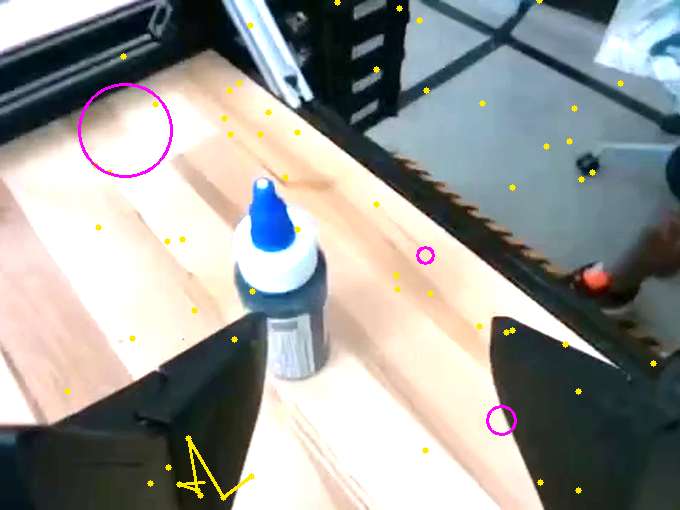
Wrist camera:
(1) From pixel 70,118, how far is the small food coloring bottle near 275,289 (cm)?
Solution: 27.1 cm
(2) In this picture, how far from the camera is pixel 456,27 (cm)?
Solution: 182.5 cm
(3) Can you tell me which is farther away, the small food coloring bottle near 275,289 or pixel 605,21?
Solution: pixel 605,21
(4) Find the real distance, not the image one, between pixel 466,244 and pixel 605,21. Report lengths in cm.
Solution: 198.7 cm
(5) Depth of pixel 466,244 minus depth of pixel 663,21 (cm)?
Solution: -123.1 cm
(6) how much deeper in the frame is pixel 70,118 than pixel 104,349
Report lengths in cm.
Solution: 10.0 cm
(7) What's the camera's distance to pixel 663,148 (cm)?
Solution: 133.6 cm
